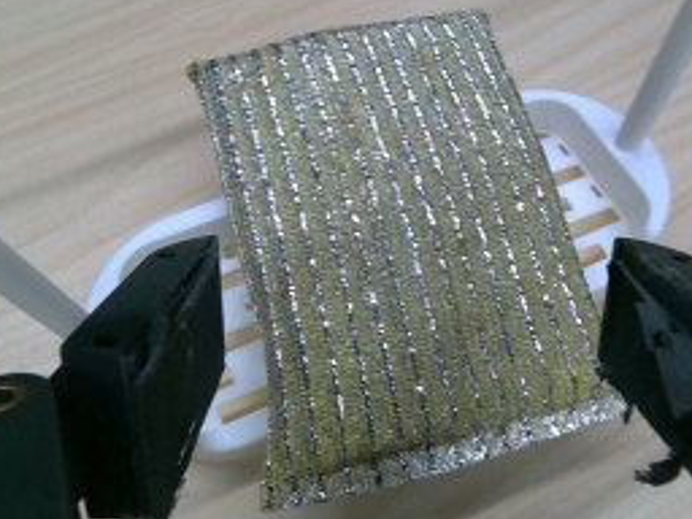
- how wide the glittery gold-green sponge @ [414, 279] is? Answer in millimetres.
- I'd estimate 80 millimetres.
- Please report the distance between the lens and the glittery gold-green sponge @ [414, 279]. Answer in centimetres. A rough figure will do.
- The depth is 14 centimetres.
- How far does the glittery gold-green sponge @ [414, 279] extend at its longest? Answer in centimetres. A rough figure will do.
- I'd put the glittery gold-green sponge @ [414, 279] at 12 centimetres.
